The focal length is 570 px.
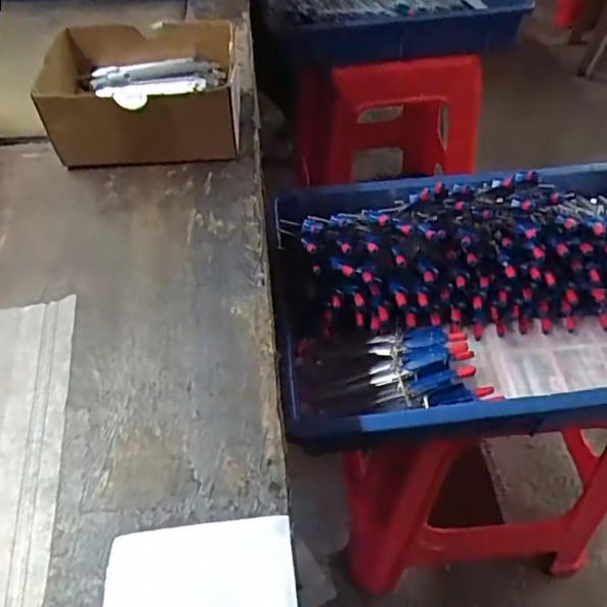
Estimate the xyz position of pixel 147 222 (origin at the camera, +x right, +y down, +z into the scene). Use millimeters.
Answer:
(-125, -65, 462)

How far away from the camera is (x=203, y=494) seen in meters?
0.33

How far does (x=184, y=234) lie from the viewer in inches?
17.75

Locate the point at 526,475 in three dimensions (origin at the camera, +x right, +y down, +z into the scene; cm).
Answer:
(38.1, 29.3, 97.3)

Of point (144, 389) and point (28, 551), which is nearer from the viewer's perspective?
point (28, 551)

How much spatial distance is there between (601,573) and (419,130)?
87.3 cm

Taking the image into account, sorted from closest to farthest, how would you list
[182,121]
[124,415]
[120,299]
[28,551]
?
[28,551] → [124,415] → [120,299] → [182,121]

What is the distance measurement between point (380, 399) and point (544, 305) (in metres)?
0.20

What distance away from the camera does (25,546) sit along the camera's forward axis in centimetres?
31.1

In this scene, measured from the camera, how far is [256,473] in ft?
1.08

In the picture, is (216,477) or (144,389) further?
(144,389)

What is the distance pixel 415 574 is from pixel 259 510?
67.9 centimetres

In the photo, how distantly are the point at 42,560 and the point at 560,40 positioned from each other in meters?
2.01

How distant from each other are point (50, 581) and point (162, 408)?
107 millimetres

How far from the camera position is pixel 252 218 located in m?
0.46

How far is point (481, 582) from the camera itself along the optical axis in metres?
0.88

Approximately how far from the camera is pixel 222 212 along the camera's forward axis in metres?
0.47

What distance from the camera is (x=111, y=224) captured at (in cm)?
46.4

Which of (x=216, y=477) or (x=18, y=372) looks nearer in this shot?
(x=216, y=477)

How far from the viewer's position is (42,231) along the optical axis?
18.02 inches

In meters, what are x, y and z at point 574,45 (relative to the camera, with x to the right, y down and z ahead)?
(0.893, -0.849, 1.851)

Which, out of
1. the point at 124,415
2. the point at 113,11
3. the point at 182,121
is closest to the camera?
the point at 124,415

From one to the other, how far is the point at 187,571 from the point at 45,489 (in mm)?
98
